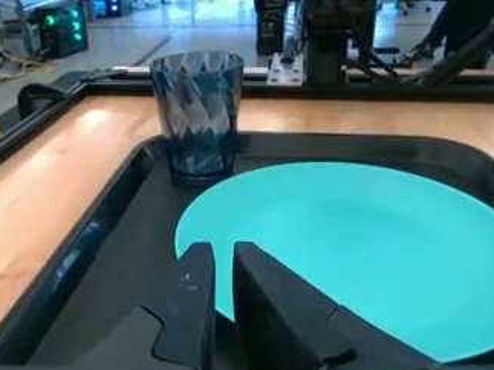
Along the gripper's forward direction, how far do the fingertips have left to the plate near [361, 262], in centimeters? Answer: 22.9
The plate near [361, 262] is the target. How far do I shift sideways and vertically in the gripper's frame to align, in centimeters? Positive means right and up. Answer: (12.2, -12.6)
